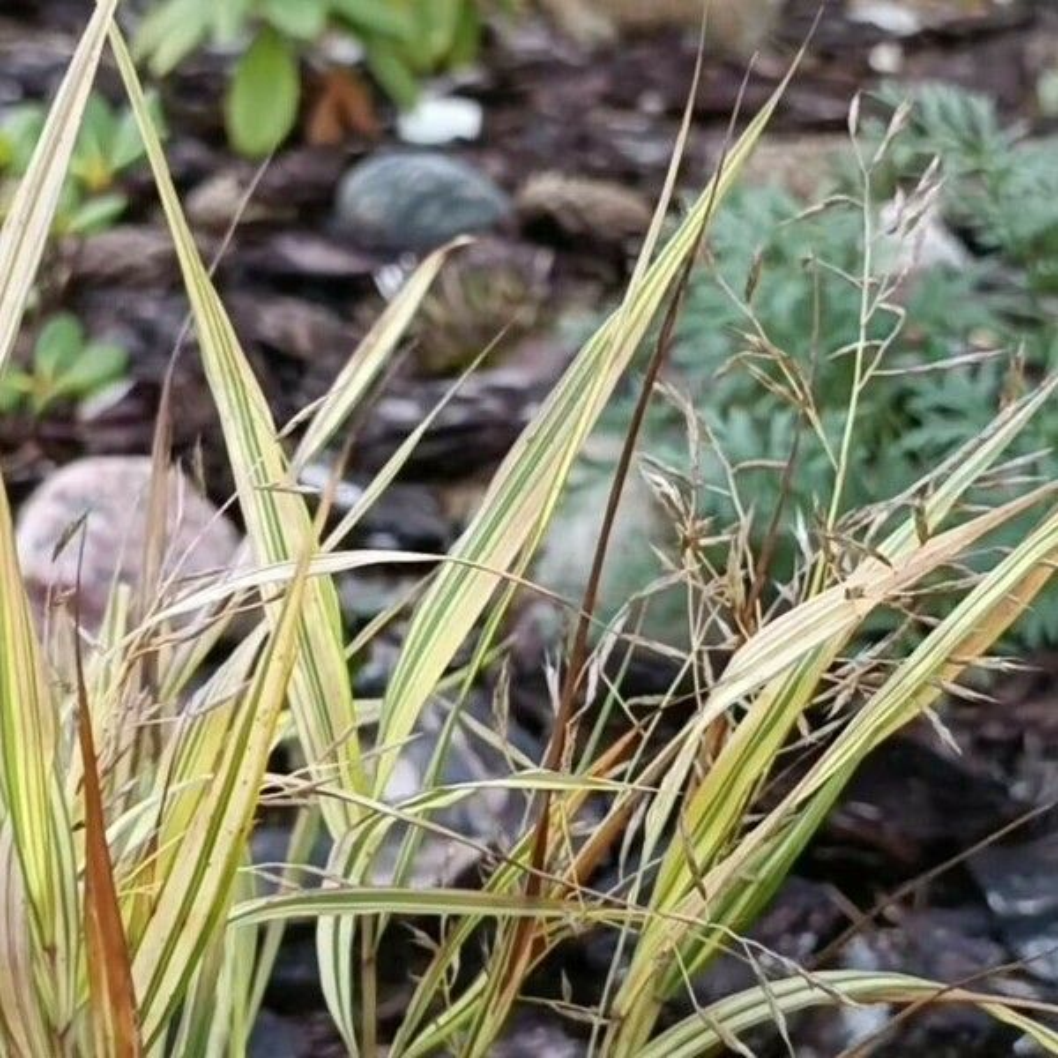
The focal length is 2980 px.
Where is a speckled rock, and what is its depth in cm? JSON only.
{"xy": [113, 531], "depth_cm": 105.1}
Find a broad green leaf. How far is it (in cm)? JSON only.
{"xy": [540, 469], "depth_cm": 74.9}
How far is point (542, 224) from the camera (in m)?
1.407
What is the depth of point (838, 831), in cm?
93.6
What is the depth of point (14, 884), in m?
0.698
